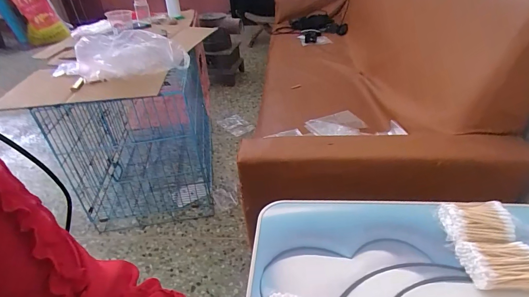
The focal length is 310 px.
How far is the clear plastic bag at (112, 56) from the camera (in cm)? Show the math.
Opposite edges: (52, 74), (189, 56)
Actual size ~ 41.9 cm
Size in the image = sqrt((189 - 52)**2 + (74 - 56)**2) = 138 px
Depth = focal length * actual size / size in the image = 310 * 41.9 / 138 = 94.1 cm
